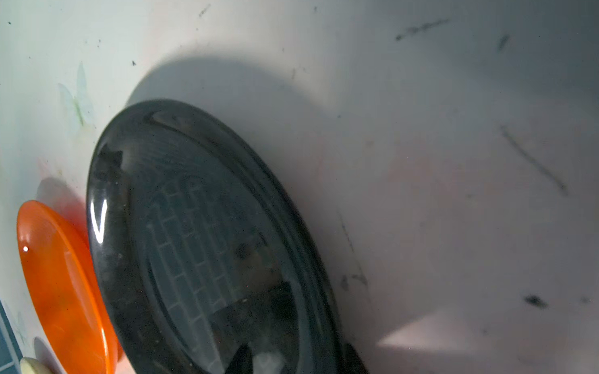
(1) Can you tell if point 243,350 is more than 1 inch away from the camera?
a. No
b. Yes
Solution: b
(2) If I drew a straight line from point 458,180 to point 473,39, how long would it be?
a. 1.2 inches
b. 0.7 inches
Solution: a
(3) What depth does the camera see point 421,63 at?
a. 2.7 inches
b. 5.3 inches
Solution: a
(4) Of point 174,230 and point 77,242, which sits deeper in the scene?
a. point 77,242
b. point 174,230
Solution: a
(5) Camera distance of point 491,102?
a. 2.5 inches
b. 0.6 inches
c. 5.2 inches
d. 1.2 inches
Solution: a
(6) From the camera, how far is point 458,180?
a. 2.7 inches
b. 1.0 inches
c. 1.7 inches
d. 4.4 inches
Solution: a
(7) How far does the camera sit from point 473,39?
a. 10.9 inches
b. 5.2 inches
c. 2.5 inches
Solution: c
